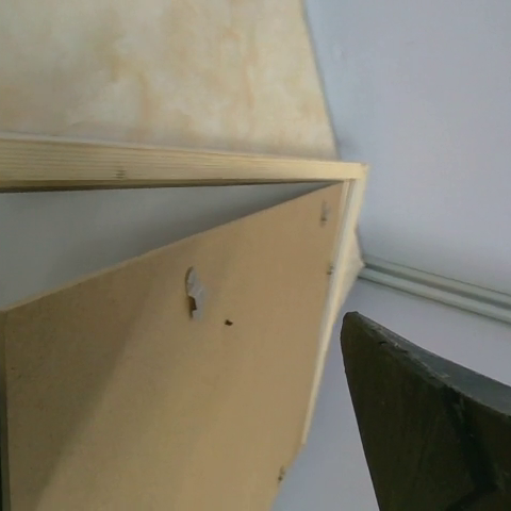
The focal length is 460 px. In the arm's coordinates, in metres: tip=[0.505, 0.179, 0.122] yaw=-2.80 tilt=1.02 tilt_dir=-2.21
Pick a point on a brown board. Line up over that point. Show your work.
Brown board: at (155, 394)
Spot straight below the gripper: (146, 301)
Error right in the picture ~ 0.002 m
Error up in the picture ~ -0.040 m
Picture right, in the arm's axes = (cos(yaw), sin(yaw)) = (cos(-2.80), sin(-2.80)) = (-0.942, -0.335)
Picture up, in the arm's axes = (-sin(yaw), cos(yaw)) = (0.335, -0.942)
Move = error right * picture right + error up * picture up = 0.002 * (-0.942, -0.335) + (-0.040) * (0.335, -0.942) = (-0.015, 0.037) m
Goal = tip + move = (0.505, 0.179) + (-0.015, 0.037) = (0.490, 0.216) m
Length of the move = sqrt((-0.015)**2 + 0.037**2) = 0.040 m
Lined up already (within 0.02 m)? 0.040 >= 0.02, so no
